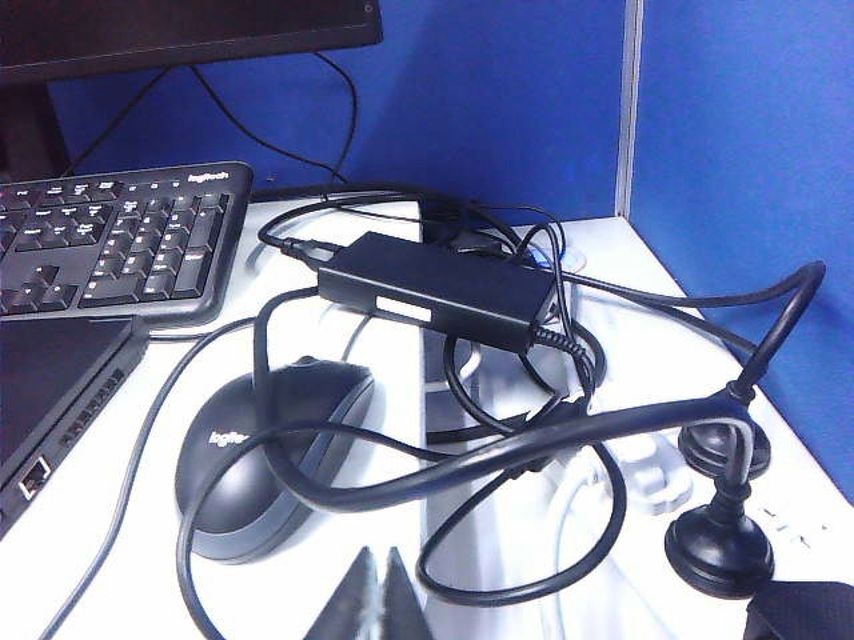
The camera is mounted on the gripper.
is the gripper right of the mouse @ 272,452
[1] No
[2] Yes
2

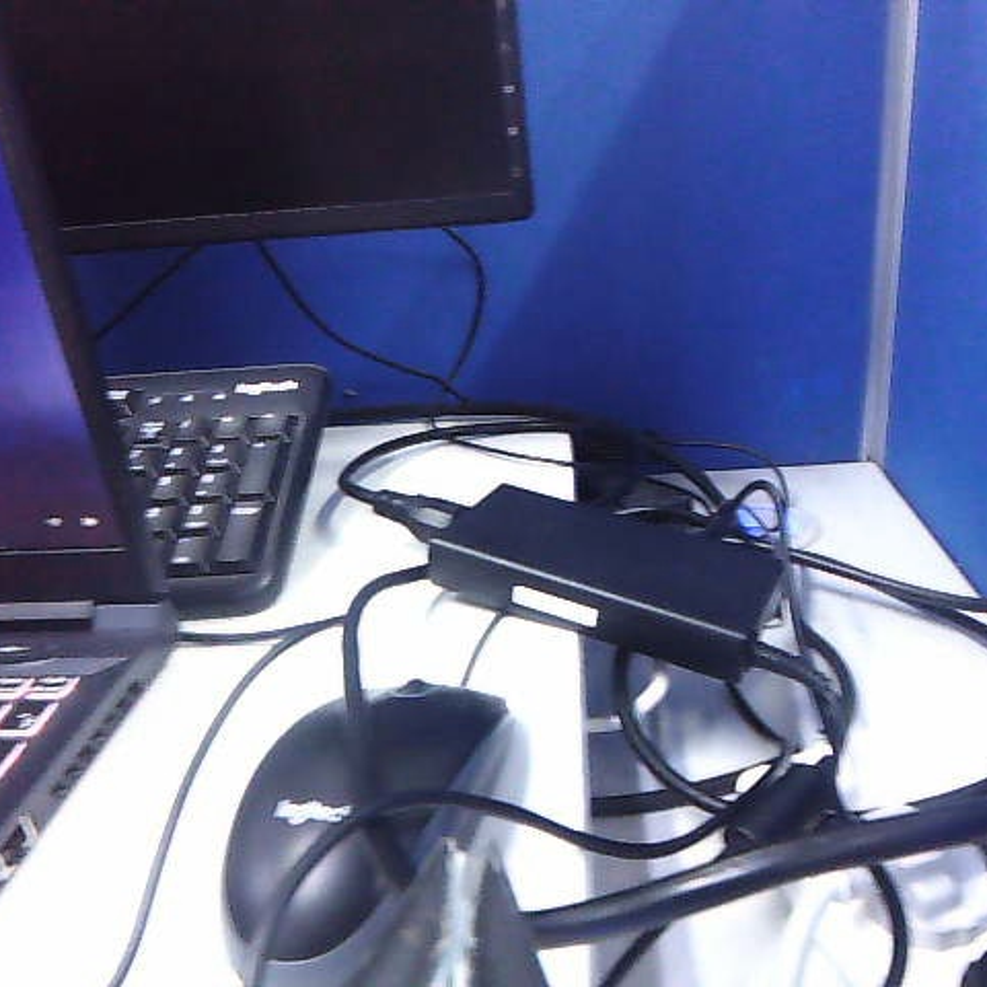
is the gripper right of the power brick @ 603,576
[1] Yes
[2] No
2

